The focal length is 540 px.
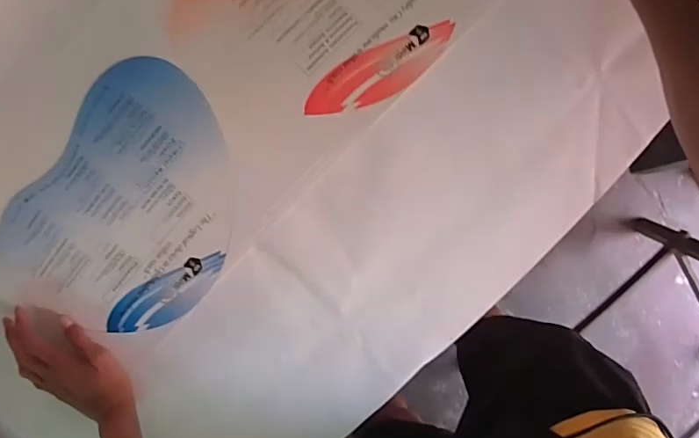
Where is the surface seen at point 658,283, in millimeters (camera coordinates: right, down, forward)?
(914, 198, 1405)

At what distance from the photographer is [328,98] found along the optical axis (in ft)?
1.594

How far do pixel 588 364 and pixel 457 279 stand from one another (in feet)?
0.681

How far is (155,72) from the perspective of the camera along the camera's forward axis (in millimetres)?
470

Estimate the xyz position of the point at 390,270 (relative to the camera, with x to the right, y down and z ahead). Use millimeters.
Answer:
(40, 50, 526)

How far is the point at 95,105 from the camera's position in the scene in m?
0.472

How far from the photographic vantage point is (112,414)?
48.7cm

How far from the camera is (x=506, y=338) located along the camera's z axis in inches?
27.38

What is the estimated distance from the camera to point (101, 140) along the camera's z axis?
1.574 ft

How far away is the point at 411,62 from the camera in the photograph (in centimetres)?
48.2

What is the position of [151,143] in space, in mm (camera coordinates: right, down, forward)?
(-187, -70, 483)

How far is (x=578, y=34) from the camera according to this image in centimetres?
48.5

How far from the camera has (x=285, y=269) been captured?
51.9 centimetres
